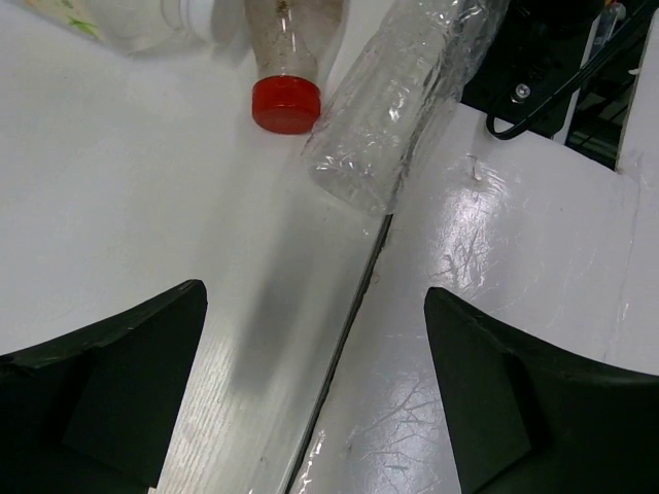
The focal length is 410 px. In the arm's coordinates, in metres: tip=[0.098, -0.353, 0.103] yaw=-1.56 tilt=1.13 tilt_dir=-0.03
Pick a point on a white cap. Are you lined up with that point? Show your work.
White cap: pixel (212, 19)
Going straight down, the gripper lands at: (307, 316)
Gap right in the picture ~ -0.055 m
Gap up in the picture ~ 0.153 m
Picture right, in the arm's axes = (cos(yaw), sin(yaw)) = (cos(-1.56), sin(-1.56)) = (0.011, -1.000)
Picture up, in the arm's axes = (-sin(yaw), cos(yaw)) = (1.000, 0.011)
Move = gap right * picture right + gap up * picture up = -0.055 * (0.011, -1.000) + 0.153 * (1.000, 0.011) = (0.152, 0.057) m
Target = tip + move = (0.098, -0.353) + (0.152, 0.057) = (0.250, -0.296) m
Length of the move = sqrt(0.152**2 + 0.057**2) = 0.162 m
Lined up (within 0.02 m)? 0.162 >= 0.02, so no
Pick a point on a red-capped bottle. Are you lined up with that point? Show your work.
Red-capped bottle: pixel (288, 61)
Going straight down, the gripper lands at: (307, 316)
Gap right in the picture ~ -0.015 m
Gap up in the picture ~ 0.138 m
Picture right, in the arm's axes = (cos(yaw), sin(yaw)) = (cos(-1.56), sin(-1.56)) = (0.011, -1.000)
Picture up, in the arm's axes = (-sin(yaw), cos(yaw)) = (1.000, 0.011)
Move = gap right * picture right + gap up * picture up = -0.015 * (0.011, -1.000) + 0.138 * (1.000, 0.011) = (0.138, 0.017) m
Target = tip + move = (0.098, -0.353) + (0.138, 0.017) = (0.236, -0.336) m
Length of the move = sqrt(0.138**2 + 0.017**2) = 0.139 m
Lined up (within 0.02 m)? 0.139 >= 0.02, so no
